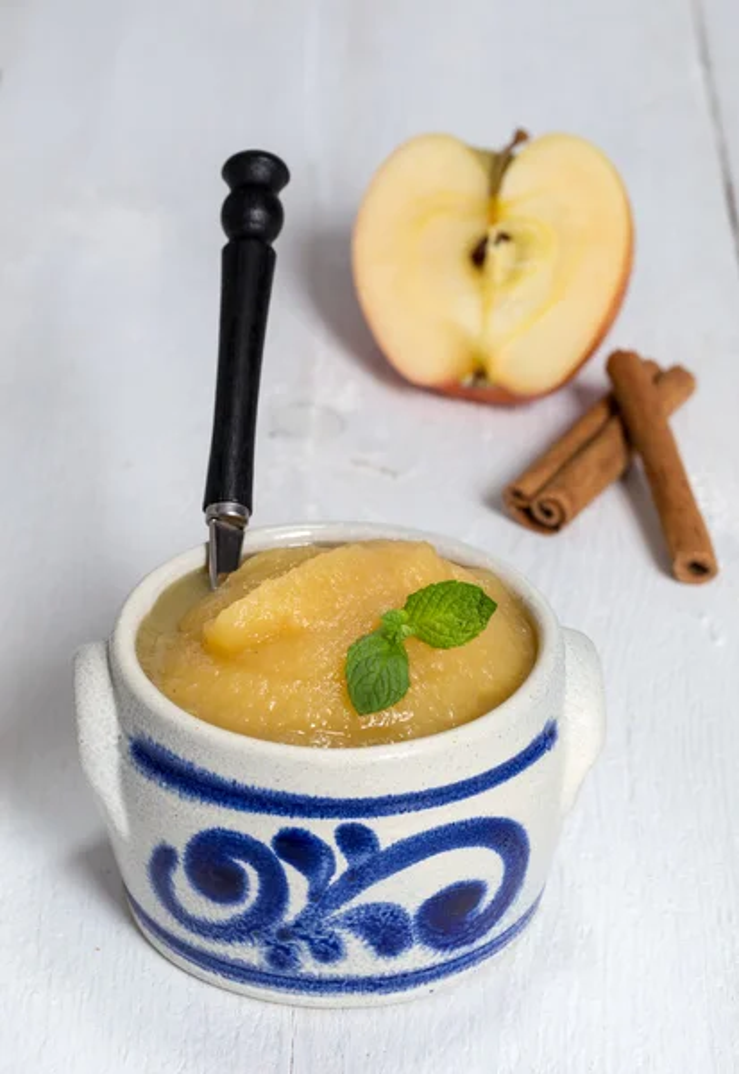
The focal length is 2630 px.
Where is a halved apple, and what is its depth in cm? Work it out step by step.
Position in the image: (492, 262)
Opposite edges: (360, 301), (628, 219)
Span in pixels = sqrt((628 - 360)**2 + (301 - 219)**2) = 280 px
Physical span ~ 8.8 cm
Depth = focal length * physical span / span in pixels = 2630 * 8.8 / 280 = 82.7 cm
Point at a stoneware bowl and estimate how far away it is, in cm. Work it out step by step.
Position in the image: (337, 818)
Opposite edges: (108, 826), (569, 804)
Span in pixels = sqrt((569 - 108)**2 + (826 - 804)**2) = 462 px
Physical span ~ 9.3 cm
Depth = focal length * physical span / span in pixels = 2630 * 9.3 / 462 = 52.9 cm
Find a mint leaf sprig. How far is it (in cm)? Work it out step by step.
Position in the image: (423, 623)
Opposite edges: (349, 691), (478, 586)
Span in pixels = sqrt((478 - 349)**2 + (691 - 586)**2) = 166 px
Physical span ~ 3.4 cm
Depth = focal length * physical span / span in pixels = 2630 * 3.4 / 166 = 53.9 cm
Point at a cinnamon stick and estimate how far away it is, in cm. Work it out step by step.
Position in the image: (662, 468)
Opposite edges: (620, 351), (702, 580)
Span in pixels = sqrt((702 - 620)**2 + (580 - 351)**2) = 243 px
Physical span ~ 7.1 cm
Depth = focal length * physical span / span in pixels = 2630 * 7.1 / 243 = 76.8 cm
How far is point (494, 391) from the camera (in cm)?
82.5
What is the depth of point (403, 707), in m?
0.527
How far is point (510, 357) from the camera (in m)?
0.816
